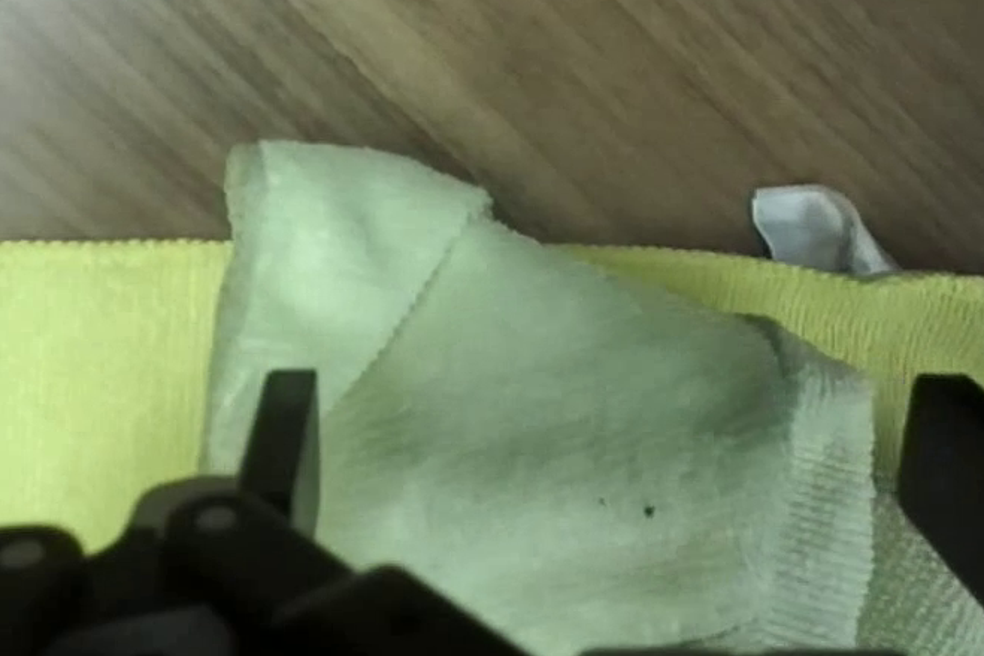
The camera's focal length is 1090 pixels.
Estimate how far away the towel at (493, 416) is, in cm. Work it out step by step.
Physical span ≈ 12.4 cm
Opposite edges: (221, 293), (867, 586)
Span in pixels = √((867 - 221)² + (586 - 293)²) = 709 px
Depth = focal length · physical span / span in pixels = 1090 · 12.4 / 709 = 19.1 cm
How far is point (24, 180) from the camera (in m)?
0.204
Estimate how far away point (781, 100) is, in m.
0.228
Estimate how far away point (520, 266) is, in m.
0.184
